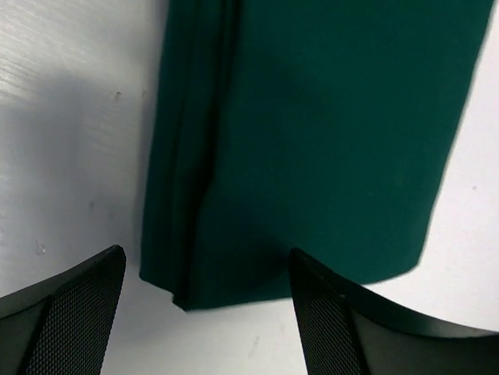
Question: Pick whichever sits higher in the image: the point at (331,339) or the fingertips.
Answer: the fingertips

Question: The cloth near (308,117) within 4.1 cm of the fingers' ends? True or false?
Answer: false

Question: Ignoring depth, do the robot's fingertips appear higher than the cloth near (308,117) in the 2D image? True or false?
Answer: false

